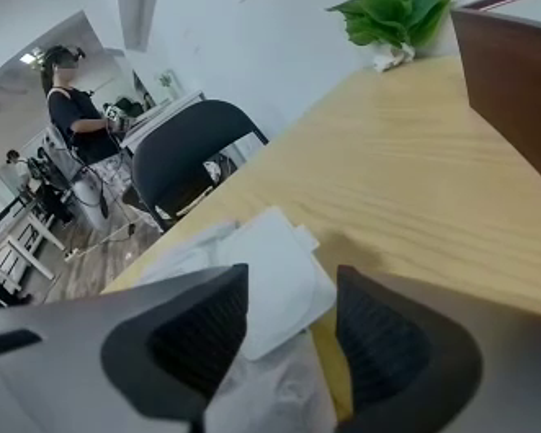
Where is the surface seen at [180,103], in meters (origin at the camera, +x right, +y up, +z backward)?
(-0.611, 0.714, -1.467)

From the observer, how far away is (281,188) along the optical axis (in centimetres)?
27.7

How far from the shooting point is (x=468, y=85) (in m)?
0.167

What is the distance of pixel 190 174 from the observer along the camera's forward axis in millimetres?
838

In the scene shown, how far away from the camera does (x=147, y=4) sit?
1.093m

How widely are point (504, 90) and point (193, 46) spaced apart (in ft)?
4.347

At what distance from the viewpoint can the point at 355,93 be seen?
1.119 feet

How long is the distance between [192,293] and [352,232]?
13.3 centimetres

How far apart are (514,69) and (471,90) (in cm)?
8.3

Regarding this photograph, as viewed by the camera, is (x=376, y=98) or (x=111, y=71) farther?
(x=111, y=71)

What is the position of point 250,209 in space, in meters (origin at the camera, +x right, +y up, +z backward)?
(-0.022, 0.007, -0.282)

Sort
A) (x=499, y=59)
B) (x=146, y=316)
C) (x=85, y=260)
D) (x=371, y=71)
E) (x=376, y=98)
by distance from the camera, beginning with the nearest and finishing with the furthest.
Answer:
(x=146, y=316) → (x=499, y=59) → (x=376, y=98) → (x=371, y=71) → (x=85, y=260)

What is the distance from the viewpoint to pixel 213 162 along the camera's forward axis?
128.4 centimetres

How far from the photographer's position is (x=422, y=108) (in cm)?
22.9

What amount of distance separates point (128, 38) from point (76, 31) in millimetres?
1553

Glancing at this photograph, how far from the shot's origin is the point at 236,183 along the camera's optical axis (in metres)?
0.342

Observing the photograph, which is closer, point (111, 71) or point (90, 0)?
point (90, 0)

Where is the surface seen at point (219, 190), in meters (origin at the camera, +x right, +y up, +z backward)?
(-0.073, 0.036, -0.356)

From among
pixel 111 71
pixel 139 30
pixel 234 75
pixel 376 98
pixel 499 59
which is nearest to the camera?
pixel 499 59

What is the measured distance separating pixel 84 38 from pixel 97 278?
322.9 cm

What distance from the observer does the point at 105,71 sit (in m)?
3.413

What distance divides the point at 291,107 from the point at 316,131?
0.508 meters
